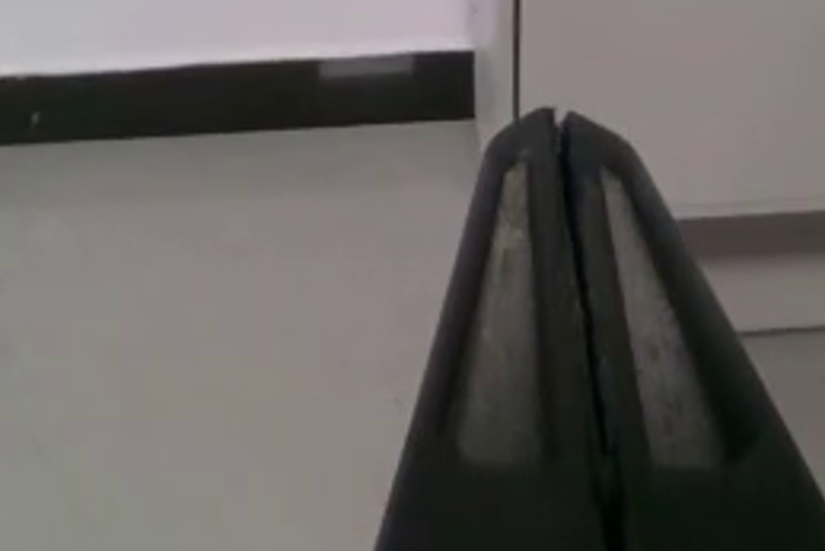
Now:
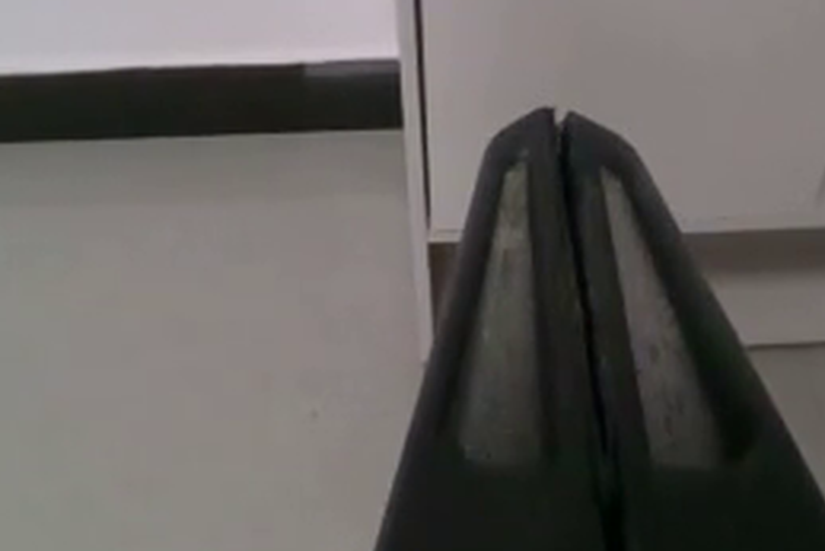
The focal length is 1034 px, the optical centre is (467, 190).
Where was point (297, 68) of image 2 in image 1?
[361, 62]
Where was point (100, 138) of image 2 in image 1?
[165, 135]
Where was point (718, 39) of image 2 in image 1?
[804, 20]
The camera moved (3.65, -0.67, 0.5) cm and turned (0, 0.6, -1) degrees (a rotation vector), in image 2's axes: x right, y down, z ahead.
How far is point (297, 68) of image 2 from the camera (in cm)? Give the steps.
In image 1: (361, 62)
Lens distortion: small
Without the rotation = (361, 62) rotated by (0, -0.6, 1) degrees = (352, 60)
Shift in x = 352 − 297 = 55 px
Pixels from centre = 352 − 467 = -115 px
Depth = (focal length × move right − pixels from centre × move ahead) ÷ shift = (1034 × 3.65 − (-115) × 0.5) ÷ 55 = (3774.1 − (-57.5)) ÷ 55 = 3831.6 ÷ 55 = 69.7 cm
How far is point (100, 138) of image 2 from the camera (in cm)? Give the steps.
In image 1: (165, 135)
Lens distortion: small
Without the rotation = (165, 135) rotated by (0, -0.6, 1) degrees = (154, 129)
Shift in x = 154 − 100 = 54 px
Pixels from centre = 154 − 467 = -313 px
Depth = (focal length × move right − pixels from centre × move ahead) ÷ shift = (1034 × 3.65 − (-313) × 0.5) ÷ 54 = (3774.1 − (-156.5)) ÷ 54 = 3930.6 ÷ 54 = 72.8 cm
